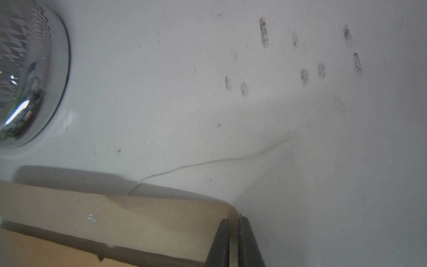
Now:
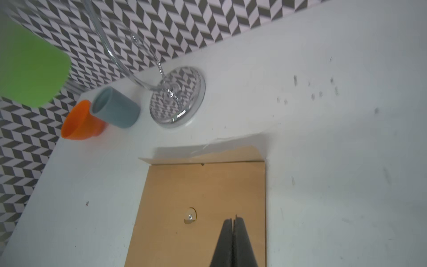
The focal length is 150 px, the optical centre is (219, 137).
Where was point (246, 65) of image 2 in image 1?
out of view
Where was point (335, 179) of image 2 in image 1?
out of view
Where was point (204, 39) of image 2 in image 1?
out of view
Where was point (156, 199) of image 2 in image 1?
out of view
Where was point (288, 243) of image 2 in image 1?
out of view
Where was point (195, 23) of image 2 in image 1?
out of view
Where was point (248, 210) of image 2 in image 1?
out of view
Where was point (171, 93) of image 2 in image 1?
out of view
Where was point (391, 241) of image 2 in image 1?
out of view
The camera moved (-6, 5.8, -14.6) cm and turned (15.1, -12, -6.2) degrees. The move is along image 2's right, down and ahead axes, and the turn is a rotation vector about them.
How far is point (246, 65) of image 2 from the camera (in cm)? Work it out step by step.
Same point in image 1: out of view, so can't triangulate
Depth ≈ 31.2 cm
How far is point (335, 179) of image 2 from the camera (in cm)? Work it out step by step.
Same point in image 1: out of view, so can't triangulate
Depth ≈ 18.3 cm
